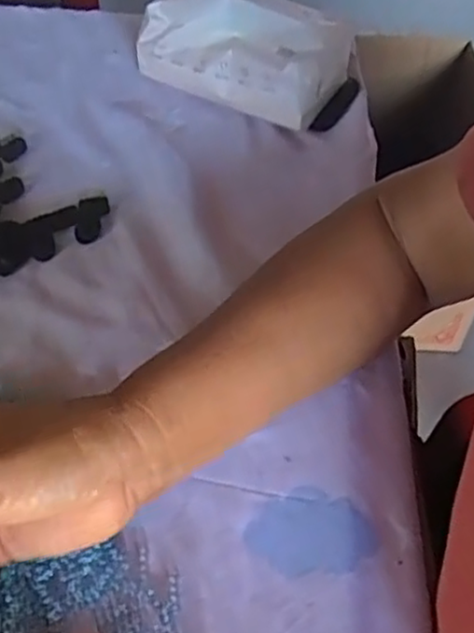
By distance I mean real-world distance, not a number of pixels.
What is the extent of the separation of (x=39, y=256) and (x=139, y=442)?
0.218m

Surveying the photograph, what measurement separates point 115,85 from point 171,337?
10.48 inches

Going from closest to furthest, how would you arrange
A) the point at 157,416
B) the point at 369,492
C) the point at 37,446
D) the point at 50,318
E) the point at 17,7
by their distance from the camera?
the point at 37,446
the point at 157,416
the point at 369,492
the point at 50,318
the point at 17,7

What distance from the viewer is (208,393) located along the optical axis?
0.347 m

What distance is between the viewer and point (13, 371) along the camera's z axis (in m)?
0.440

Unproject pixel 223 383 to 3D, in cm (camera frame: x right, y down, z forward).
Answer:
(-0.7, 3.3, 35.3)

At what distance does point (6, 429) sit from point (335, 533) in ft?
0.604

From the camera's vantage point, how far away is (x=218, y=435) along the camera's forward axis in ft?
1.163

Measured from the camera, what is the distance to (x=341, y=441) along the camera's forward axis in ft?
1.386

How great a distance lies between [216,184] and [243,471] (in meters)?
0.230

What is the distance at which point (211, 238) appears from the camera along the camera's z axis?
20.16 inches

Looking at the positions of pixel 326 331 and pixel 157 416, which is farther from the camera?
pixel 326 331

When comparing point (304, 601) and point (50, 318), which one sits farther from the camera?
point (50, 318)

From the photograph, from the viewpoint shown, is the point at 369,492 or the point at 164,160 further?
the point at 164,160

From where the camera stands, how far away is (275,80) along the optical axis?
1.733ft

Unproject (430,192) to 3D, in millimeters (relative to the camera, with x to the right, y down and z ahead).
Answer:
(105, -67, 378)

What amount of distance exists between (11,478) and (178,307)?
8.12 inches

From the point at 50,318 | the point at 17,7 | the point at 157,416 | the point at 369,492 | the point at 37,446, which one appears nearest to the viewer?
the point at 37,446

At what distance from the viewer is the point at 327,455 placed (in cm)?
41.7

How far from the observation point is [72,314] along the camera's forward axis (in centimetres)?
46.5

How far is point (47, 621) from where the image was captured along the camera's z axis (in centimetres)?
35.3

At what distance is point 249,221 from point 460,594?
294 mm

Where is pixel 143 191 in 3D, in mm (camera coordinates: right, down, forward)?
(-71, -95, 530)
